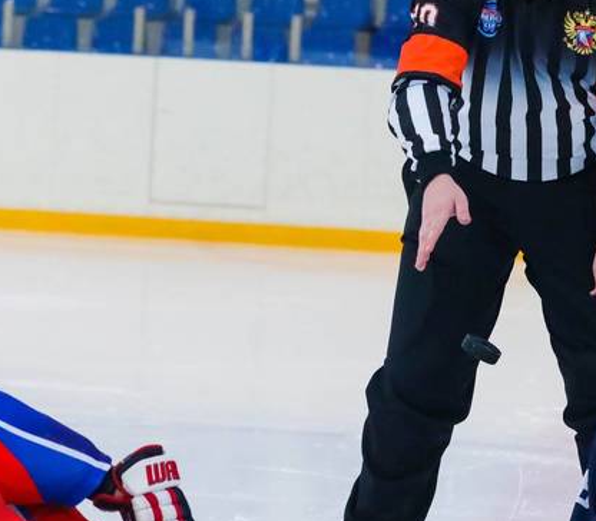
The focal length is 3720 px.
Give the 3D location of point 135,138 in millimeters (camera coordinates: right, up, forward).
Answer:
(-773, 583, 17739)

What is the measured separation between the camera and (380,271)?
15897mm

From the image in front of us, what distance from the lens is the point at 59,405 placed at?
29.5ft

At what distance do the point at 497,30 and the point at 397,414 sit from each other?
68cm

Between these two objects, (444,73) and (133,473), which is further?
(444,73)

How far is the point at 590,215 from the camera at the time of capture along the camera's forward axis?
568cm

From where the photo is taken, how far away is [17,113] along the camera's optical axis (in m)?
17.8

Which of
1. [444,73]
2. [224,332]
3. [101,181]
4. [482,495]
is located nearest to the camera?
[444,73]

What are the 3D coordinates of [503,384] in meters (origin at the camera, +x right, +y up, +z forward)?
(0.57, -0.35, 10.39)

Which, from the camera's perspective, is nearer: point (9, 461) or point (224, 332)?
point (9, 461)

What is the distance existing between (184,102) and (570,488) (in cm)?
1004

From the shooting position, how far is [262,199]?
1764cm

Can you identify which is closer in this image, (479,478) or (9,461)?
(9,461)

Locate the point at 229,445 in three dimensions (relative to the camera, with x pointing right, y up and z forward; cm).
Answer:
(-15, -41, 824)

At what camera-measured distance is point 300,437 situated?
8.56 m

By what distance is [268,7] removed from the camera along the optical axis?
60.0 ft

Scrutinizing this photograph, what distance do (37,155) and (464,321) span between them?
39.8 ft

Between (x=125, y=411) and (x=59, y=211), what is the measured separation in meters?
8.88

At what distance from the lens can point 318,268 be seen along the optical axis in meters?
15.8

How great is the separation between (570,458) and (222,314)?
423cm

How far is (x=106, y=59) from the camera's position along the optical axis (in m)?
17.8

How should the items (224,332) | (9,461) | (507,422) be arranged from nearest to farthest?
(9,461) → (507,422) → (224,332)

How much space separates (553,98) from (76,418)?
334 centimetres
